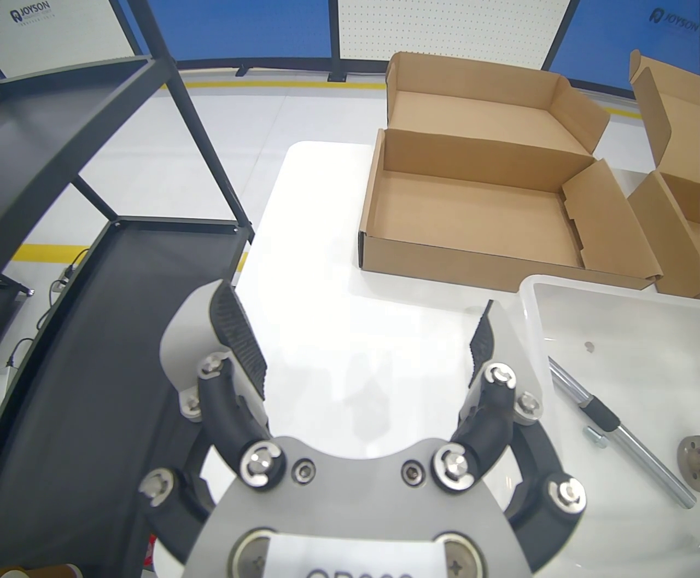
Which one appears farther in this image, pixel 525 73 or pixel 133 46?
pixel 133 46

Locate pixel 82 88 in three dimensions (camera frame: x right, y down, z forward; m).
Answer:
(-0.362, -0.282, 0.324)

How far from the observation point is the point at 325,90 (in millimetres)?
1906

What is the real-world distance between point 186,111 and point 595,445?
690 millimetres

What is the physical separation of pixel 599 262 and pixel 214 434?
1.448 ft

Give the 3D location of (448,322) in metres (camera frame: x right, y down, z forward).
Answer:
(0.121, 0.035, 0.296)

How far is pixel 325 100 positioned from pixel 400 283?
2040 millimetres

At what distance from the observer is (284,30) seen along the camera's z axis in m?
1.758

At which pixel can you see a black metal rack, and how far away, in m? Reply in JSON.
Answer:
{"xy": [82, 181], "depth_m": 0.564}

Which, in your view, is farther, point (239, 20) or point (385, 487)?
point (239, 20)

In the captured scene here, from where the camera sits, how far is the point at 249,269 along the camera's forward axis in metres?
0.336

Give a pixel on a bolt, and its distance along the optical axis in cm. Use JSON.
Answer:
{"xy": [597, 437], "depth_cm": 22.9}

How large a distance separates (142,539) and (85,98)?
23.48 inches

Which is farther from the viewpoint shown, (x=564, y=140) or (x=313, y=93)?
(x=313, y=93)

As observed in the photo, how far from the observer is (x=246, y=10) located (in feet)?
5.483

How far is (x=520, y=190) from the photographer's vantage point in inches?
15.94

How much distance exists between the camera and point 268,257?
343 millimetres

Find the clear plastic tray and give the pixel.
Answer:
(529, 307)

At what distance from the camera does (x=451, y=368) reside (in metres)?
0.270

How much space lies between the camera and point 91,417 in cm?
41.1
